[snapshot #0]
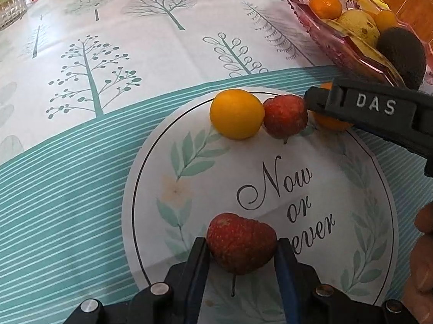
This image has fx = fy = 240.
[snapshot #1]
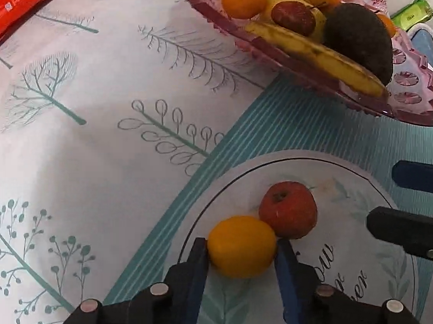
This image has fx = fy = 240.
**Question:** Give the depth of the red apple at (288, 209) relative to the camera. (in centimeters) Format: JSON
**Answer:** {"result_cm": 11.8}

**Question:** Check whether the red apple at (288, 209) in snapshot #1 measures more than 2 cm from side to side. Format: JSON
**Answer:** {"result": true}

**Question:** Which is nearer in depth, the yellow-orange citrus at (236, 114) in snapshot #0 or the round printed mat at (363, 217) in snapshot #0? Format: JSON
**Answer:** {"result": "yellow-orange citrus"}

